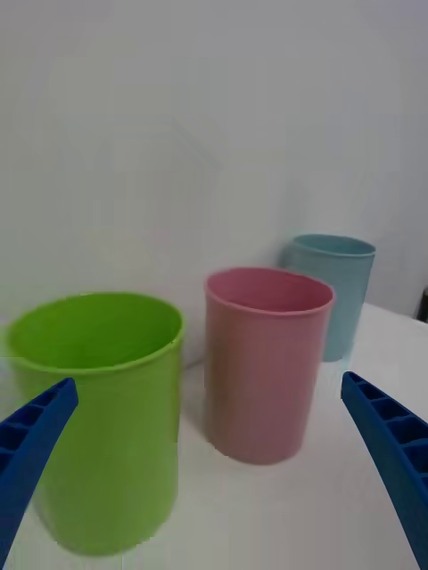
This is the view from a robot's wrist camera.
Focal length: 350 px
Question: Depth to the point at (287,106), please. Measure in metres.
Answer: 0.63 metres

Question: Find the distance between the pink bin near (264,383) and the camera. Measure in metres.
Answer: 0.41 metres

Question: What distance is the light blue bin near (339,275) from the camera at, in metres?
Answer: 0.63 metres

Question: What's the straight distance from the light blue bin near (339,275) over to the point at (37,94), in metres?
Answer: 0.53 metres

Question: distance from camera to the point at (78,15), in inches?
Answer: 15 inches

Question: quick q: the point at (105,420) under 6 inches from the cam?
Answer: No

